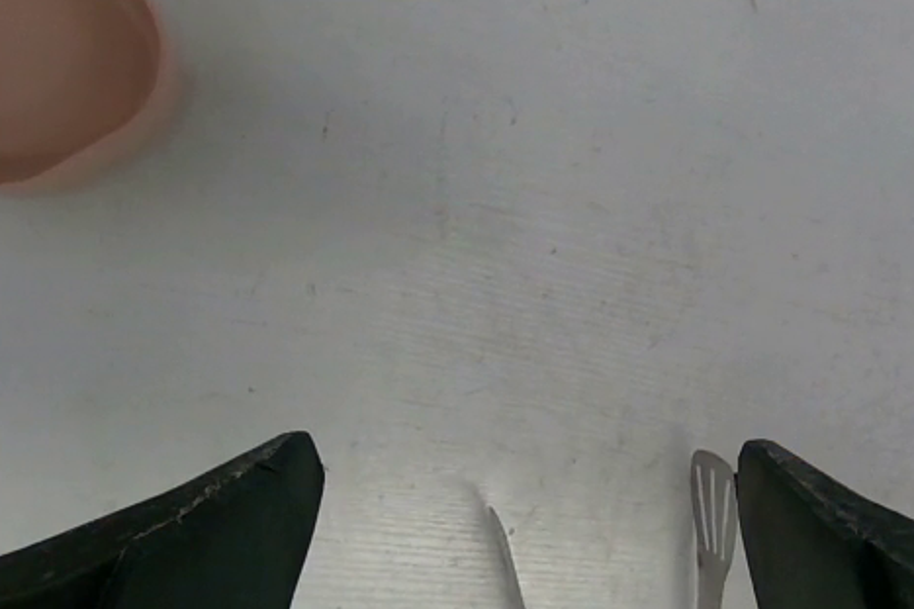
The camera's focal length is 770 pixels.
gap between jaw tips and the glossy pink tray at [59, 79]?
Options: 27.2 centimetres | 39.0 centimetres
27.2 centimetres
